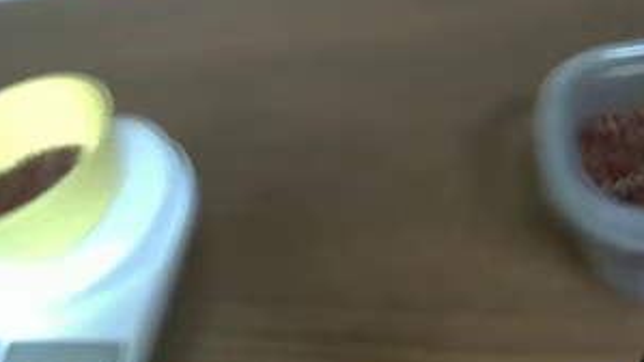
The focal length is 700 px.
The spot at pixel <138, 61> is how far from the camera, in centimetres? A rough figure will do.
The camera is separated from the spot at pixel <138, 61> by 57 cm.
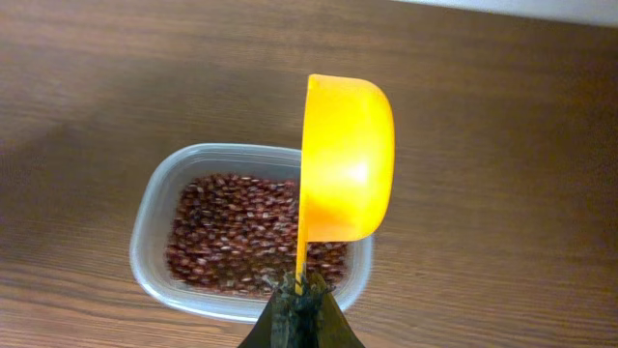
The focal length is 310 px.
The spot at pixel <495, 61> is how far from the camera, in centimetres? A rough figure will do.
The camera is separated from the spot at pixel <495, 61> by 39 cm.
